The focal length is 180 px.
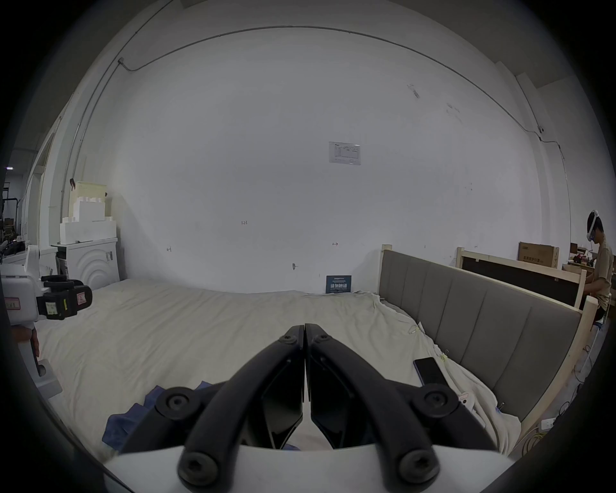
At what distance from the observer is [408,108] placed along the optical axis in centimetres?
111.8

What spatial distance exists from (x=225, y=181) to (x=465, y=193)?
201.4 centimetres

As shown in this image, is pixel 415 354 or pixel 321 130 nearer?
pixel 415 354

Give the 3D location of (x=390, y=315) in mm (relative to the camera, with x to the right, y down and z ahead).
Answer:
(393, 326, 780)

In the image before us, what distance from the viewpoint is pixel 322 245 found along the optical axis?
3.953ft

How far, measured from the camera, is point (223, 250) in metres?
1.168

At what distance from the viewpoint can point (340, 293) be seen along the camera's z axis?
4.073 ft

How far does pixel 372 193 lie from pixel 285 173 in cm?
61.6

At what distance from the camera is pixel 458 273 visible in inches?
18.74

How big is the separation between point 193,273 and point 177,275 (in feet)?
0.521

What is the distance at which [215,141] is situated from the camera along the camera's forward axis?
1077mm

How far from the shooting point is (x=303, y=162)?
44.80 inches

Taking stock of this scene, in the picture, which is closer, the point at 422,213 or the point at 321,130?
the point at 321,130

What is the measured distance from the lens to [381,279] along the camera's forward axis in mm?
1102

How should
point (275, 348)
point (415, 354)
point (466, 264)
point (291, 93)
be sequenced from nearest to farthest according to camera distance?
point (275, 348) < point (415, 354) < point (291, 93) < point (466, 264)

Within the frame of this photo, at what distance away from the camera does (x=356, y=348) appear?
0.574 metres

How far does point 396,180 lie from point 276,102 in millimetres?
1070

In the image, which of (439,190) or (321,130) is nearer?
(321,130)

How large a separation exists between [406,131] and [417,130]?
0.128 meters

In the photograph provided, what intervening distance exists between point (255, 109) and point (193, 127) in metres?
0.519

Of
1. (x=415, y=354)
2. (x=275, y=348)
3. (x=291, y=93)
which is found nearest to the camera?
(x=275, y=348)

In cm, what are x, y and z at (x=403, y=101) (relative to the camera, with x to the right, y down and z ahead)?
(83.2, -127.1, 110.8)

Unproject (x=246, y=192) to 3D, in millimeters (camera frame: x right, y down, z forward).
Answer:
(-410, -366, 1138)
